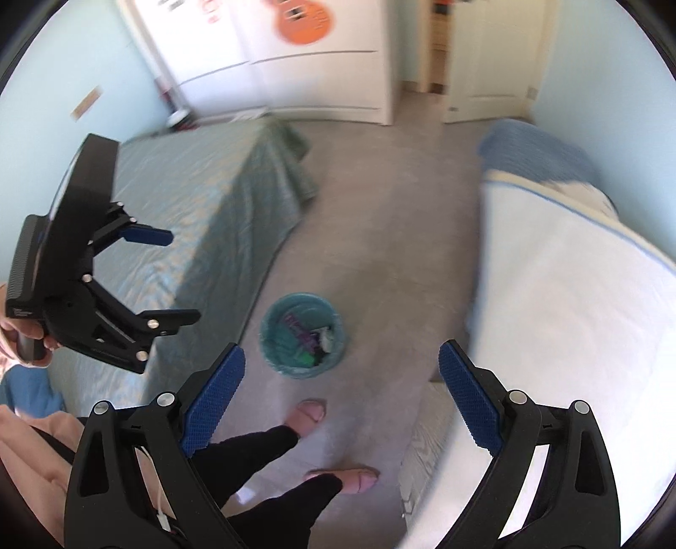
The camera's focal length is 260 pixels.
- Find the depth of the spot at [455, 157]. Report lengths in cm. No need to be exact.
- 118 centimeters
- Find the depth of the spot at [495, 129]. Report lengths in cm. No need to be exact.
- 73 centimeters
- Find the depth of the spot at [400, 179]. Report lengths in cm. No need to be exact.
- 116 centimeters
- Find the depth of the spot at [332, 216]. Report lengths in cm. No need to be exact.
- 111 centimeters
- Find the depth of the spot at [254, 119]. Report lengths in cm. No need to be exact.
- 80 centimeters
- Find the depth of the spot at [324, 115]. Report lengths in cm. No need to be exact.
- 140 centimeters
- Looking at this photo, what's the depth of the spot at [384, 188]? Report lengths in cm. No need to be exact.
- 114 centimeters
- Let me check the distance from the spot at [254, 119] to the spot at [495, 129]. Report lengths in cm. No need to be exact.
- 91 centimeters
